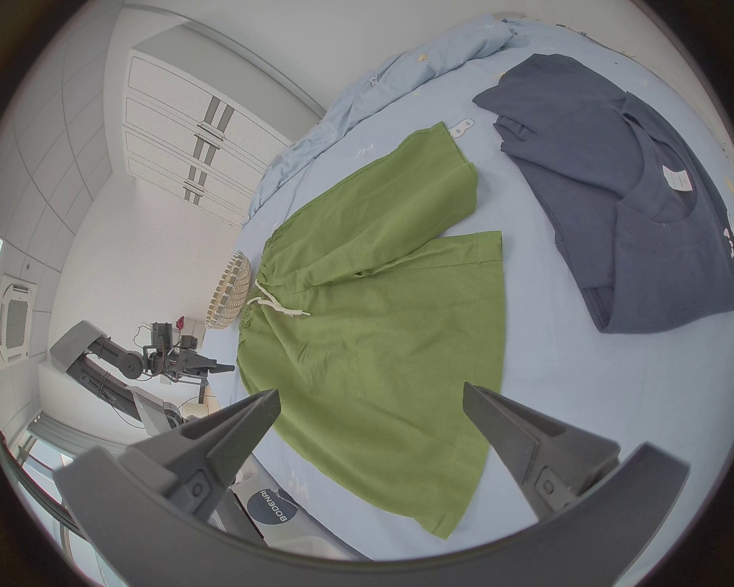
Prompt: Relative to the camera, is the spot at pixel x=295, y=205 nearer than the spot at pixel x=383, y=464?
Response: no

Prompt: Say whether the spot at pixel x=389, y=475 is located less than 26 cm from the camera that shot this.
Response: yes

Prompt: Report the point-to-point distance between the spot at pixel x=383, y=464 and the spot at pixel x=389, y=475. Answer in centimeters.
Response: 1.2 cm

Prompt: What distance separates the spot at pixel x=321, y=288 from the spot at pixel x=295, y=205, in centimeters?
Response: 39.5 cm

Prompt: Is the spot at pixel x=313, y=306 at less than 70 cm from the camera?
Response: yes

